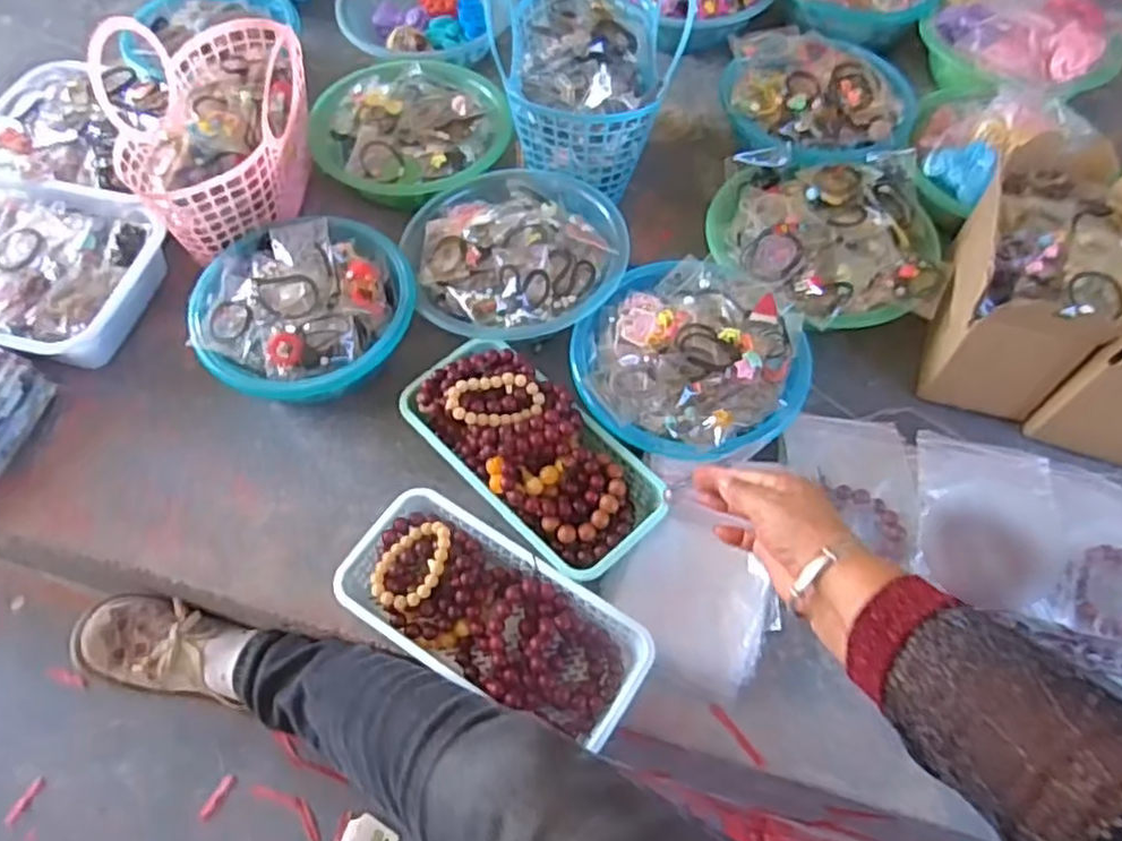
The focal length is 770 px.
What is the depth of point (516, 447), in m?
0.69
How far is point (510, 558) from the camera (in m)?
0.64
